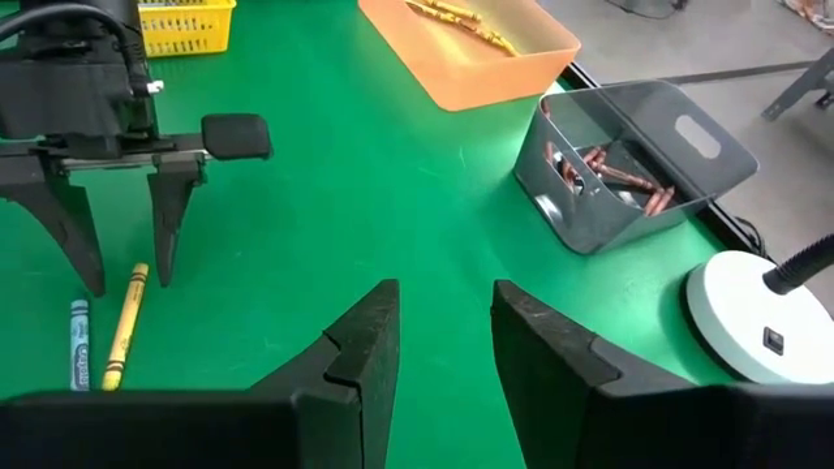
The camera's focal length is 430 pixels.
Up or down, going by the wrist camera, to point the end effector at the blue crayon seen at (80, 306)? down
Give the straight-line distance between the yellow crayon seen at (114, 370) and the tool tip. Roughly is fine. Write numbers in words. two hundred forty-three millimetres
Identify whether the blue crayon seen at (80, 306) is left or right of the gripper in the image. left
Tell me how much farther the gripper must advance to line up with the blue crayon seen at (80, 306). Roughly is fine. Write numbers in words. one hundred thirty-nine millimetres
